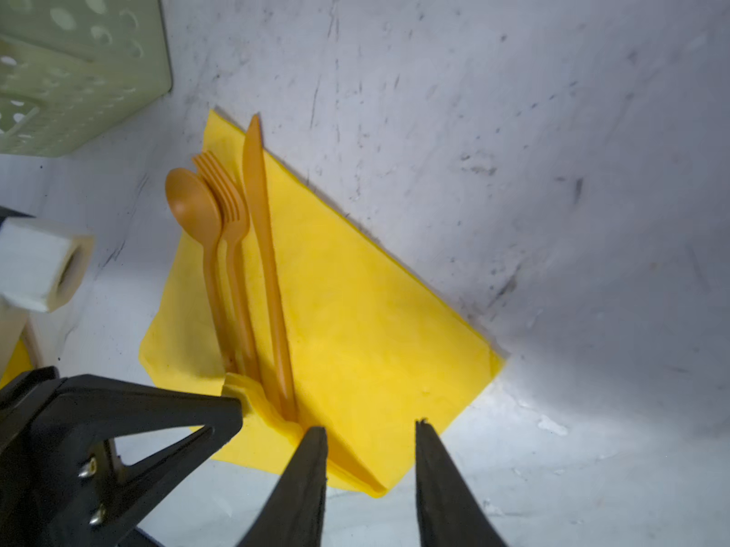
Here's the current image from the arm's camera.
Q1. If I push the utensils located at x=237, y=284 from its left side, will it move toward the centre or away from the centre of the photo?
A1. Toward the centre

Q2. To grab the utensils located at x=237, y=284, should the gripper move toward the right or left side of the image?
A2. Left

